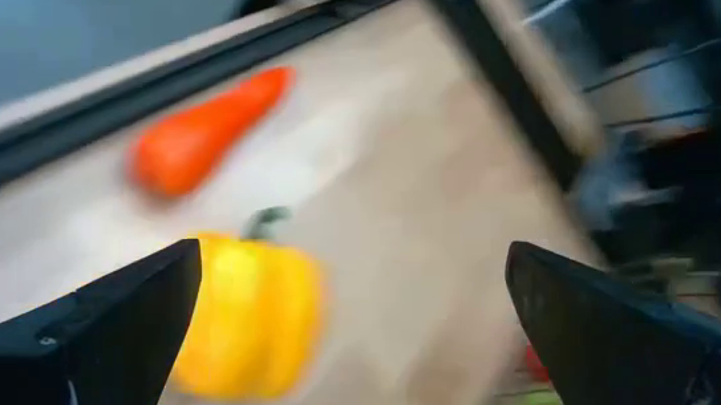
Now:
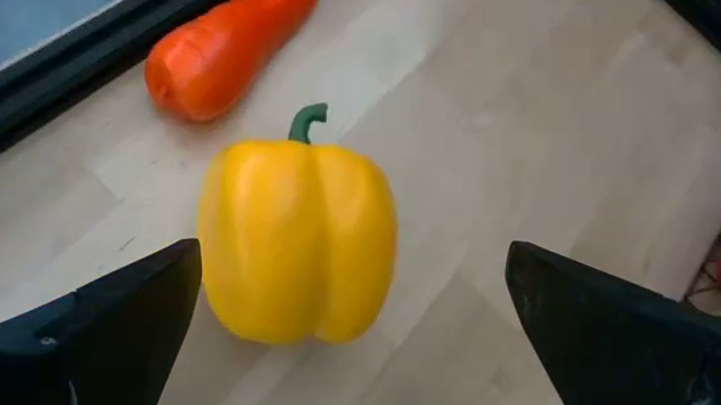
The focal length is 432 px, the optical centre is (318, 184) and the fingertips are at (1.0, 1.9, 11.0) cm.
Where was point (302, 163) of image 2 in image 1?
[263, 263]
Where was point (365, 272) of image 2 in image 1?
[299, 353]
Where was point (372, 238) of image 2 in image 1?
[306, 325]
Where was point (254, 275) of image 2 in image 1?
[216, 345]
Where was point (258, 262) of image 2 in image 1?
[221, 335]
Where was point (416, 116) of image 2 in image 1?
[337, 212]
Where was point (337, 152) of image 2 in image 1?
[290, 257]
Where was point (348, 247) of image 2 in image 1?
[288, 331]
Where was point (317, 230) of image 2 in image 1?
[267, 316]
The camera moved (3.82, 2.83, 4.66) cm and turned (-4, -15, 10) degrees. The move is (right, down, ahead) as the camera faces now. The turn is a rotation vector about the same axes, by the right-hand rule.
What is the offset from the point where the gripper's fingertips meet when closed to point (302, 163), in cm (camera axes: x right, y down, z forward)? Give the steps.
In image 1: (263, 263)
Lens distortion: small
Corrected for the turn = (263, 263) rotated by (4, 15, -10) degrees = (388, 231)
Parallax in x = 388 − 302 = 86 px
Pixels from centre = 388 − 318 = 70 px
Depth = (focal length × move right − pixels from centre × move ahead) / parallax = (432 × 3.82 − 70 × 4.66) / 86 = (1650.24 − 326.2) / 86 = 1324.04 / 86 = 15.4 cm
Right of the camera = (x − centre x) × depth / focal length = (302 − 318) × 15.4 / 432 = -0.6 cm
Down from the camera = (y − centre y) × depth / focal length = (163 − 184) × 15.4 / 432 = -0.7 cm
Offset = (right, down, depth) − fingertips = (-0.6, -0.7, 15.4) − (1.0, 1.9, 11.0) = (-1.6, -2.6, 4.4) cm
Between the fingers? no
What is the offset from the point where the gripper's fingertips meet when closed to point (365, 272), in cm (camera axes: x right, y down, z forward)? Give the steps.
In image 1: (299, 353)
Lens distortion: small
Corrected for the turn = (299, 353) rotated by (4, 15, -10) degrees = (440, 315)
Parallax in x = 440 − 365 = 75 px
Pixels from centre = 440 − 318 = 122 px
Depth = (focal length × move right − pixels from centre × move ahead) / parallax = (432 × 3.82 − 122 × 4.66) / 75 = (1650.24 − 568.52) / 75 = 1081.72 / 75 = 14.4 cm
Right of the camera = (x − centre x) × depth / focal length = (365 − 318) × 14.4 / 432 = 1.6 cm
Down from the camera = (y − centre y) × depth / focal length = (272 − 184) × 14.4 / 432 = 2.9 cm
Offset = (right, down, depth) − fingertips = (1.6, 2.9, 14.4) − (1.0, 1.9, 11.0) = (0.6, 1.0, 3.4) cm
Between the fingers? no
